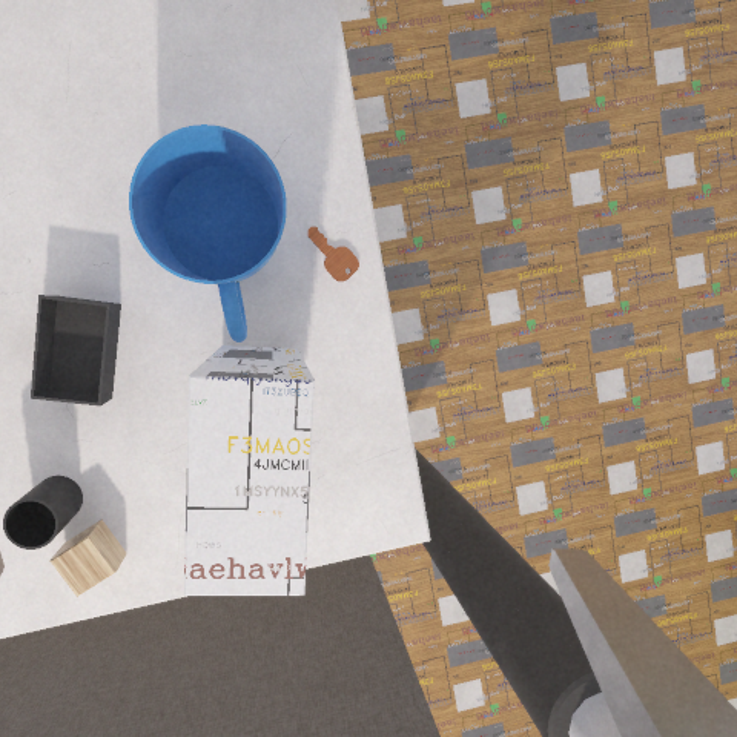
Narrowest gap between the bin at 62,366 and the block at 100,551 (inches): 3.3 in
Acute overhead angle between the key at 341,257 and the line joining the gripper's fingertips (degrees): 47°
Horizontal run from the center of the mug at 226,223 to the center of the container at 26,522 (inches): 8.6 in
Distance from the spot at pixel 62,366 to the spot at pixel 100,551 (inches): 4.9 in
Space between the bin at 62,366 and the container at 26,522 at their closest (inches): 2.2 in
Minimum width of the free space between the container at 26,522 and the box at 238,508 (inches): 3.6 in
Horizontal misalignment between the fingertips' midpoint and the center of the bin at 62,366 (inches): 5.0 in
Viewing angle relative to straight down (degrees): 12°
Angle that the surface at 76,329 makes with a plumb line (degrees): 90°
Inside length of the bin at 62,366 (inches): 2.4 in
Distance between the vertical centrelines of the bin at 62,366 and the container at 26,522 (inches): 4.2 in
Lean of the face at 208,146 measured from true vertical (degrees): 2°
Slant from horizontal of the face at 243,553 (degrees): 0°
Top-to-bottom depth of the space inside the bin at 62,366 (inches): 1.0 in
